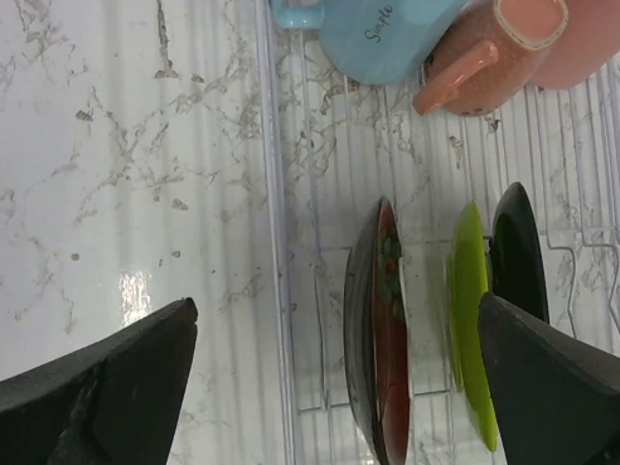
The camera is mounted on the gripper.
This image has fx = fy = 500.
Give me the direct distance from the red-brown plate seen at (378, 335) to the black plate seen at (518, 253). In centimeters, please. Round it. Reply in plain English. About 9 centimetres apart.
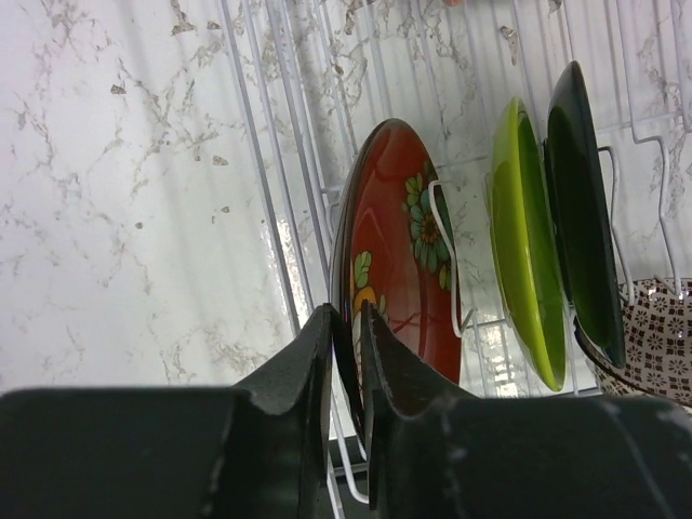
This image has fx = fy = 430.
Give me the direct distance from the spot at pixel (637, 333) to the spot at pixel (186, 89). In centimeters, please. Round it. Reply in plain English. About 34 centimetres apart.
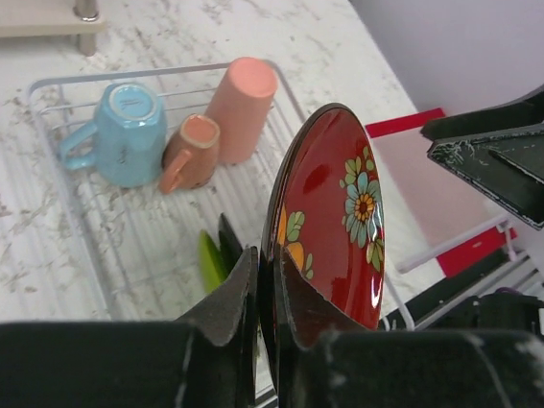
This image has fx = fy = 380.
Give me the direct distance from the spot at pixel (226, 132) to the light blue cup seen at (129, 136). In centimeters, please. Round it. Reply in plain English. About 13 centimetres apart.
